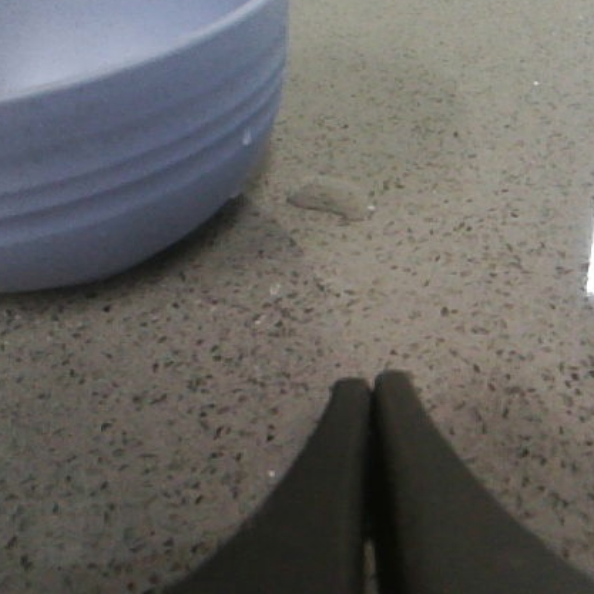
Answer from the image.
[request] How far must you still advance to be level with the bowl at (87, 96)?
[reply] 39 mm.
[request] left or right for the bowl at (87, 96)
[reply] Left.
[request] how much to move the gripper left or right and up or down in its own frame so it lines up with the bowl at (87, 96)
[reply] Left: 56 mm / up: 49 mm.
